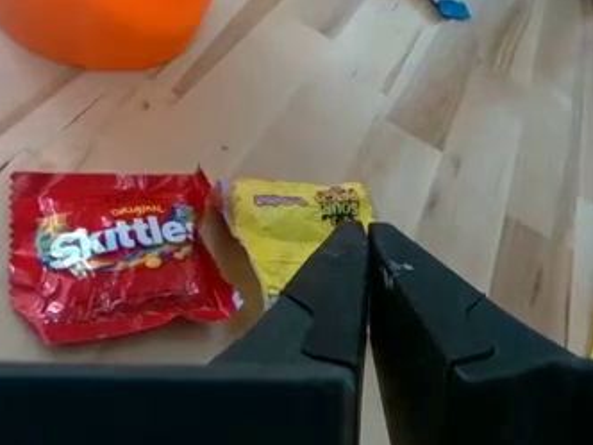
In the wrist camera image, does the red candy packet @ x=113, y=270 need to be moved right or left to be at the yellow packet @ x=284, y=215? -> right
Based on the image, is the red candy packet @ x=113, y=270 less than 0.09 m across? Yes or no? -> yes
